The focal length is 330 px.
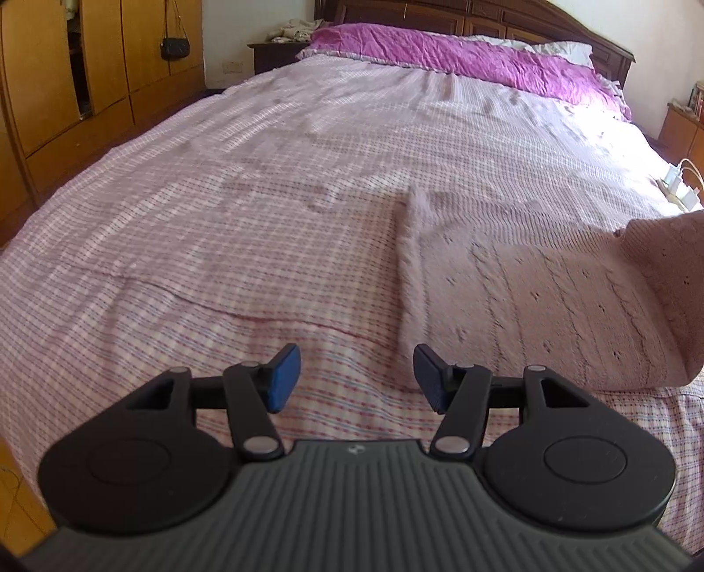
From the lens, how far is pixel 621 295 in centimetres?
26.6

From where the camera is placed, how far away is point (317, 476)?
54 mm

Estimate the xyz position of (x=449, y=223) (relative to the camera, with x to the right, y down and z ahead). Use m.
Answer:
(0.092, -0.047, 0.316)

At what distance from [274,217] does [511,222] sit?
26.1 centimetres

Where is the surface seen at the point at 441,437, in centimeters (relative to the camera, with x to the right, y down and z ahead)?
(1.9, 3.7, 6.4)

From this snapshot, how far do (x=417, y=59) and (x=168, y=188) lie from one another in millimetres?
1319

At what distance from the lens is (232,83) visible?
6.890 feet

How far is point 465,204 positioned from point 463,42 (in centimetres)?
146.0

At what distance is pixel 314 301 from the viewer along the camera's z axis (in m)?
0.240

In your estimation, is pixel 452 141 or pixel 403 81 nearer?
pixel 452 141

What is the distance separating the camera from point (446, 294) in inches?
9.63

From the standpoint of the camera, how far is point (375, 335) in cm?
22.0

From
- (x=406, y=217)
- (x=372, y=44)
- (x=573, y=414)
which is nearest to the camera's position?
(x=573, y=414)

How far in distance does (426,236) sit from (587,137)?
95.3 cm

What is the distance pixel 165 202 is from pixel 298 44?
165.2 cm

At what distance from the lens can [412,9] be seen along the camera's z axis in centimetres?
149.6

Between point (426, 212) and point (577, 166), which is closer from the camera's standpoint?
point (426, 212)

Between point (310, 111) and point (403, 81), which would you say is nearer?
point (310, 111)

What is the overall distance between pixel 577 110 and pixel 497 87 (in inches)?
17.25

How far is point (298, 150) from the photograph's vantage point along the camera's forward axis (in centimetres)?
43.9

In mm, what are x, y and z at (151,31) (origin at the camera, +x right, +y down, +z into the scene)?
(-1326, -1546, 1353)

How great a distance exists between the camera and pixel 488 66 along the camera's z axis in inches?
47.58

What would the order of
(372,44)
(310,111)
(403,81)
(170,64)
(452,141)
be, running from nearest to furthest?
(452,141) → (310,111) → (403,81) → (372,44) → (170,64)
